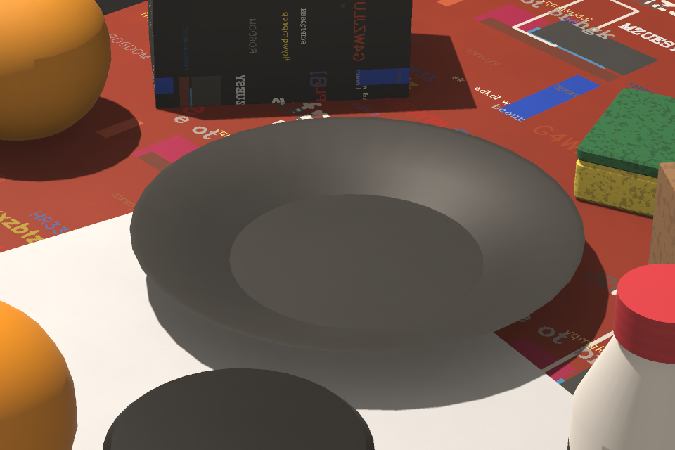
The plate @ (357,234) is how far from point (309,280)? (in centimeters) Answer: about 3.9cm
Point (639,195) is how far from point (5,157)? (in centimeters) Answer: about 26.5cm
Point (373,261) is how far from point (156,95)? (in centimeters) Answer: about 16.2cm
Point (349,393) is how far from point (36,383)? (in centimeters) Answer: about 14.0cm
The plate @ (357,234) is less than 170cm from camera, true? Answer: yes
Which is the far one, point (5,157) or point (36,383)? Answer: point (5,157)
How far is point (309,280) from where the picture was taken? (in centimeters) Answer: about 80.1cm
